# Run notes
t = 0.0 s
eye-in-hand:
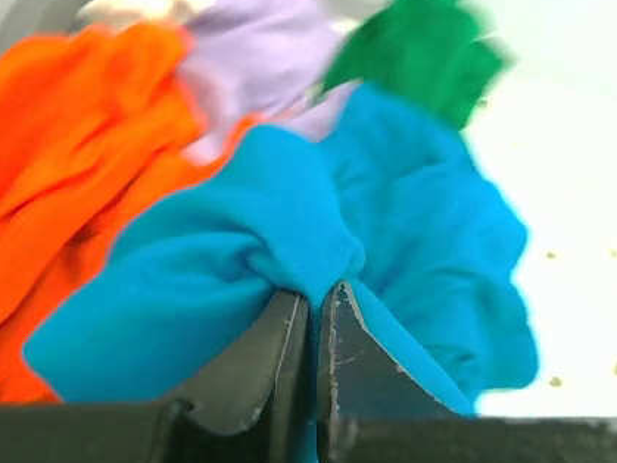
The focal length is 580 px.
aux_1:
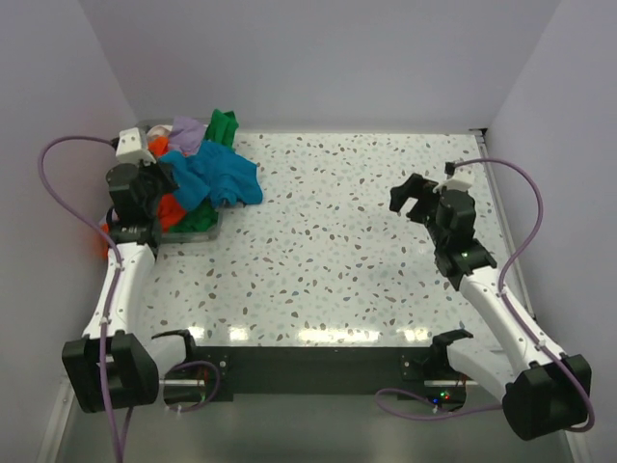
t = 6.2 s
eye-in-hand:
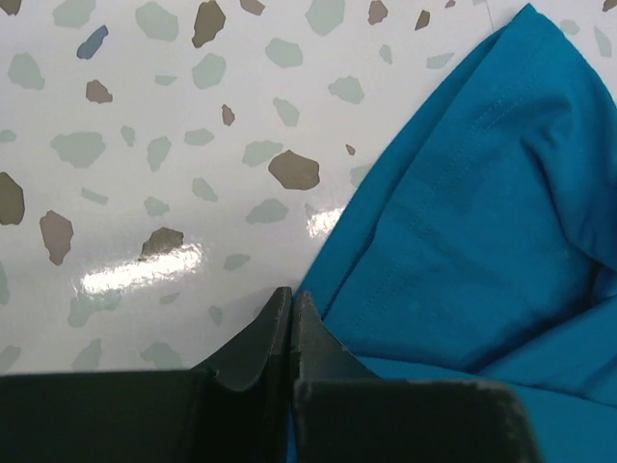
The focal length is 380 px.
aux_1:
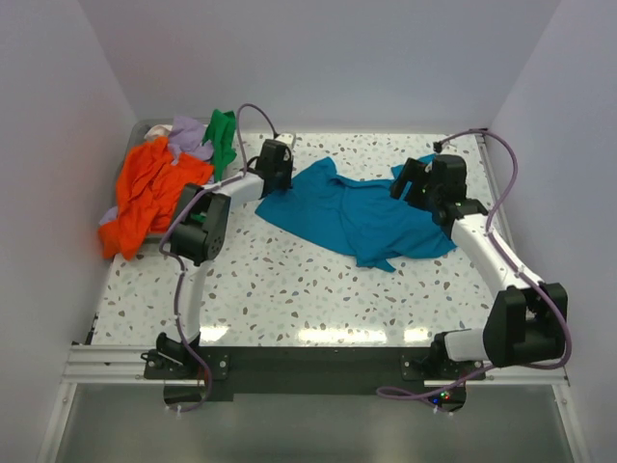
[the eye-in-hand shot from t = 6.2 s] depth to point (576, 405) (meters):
0.160
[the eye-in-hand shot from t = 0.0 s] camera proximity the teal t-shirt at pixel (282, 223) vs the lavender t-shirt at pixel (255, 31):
teal t-shirt
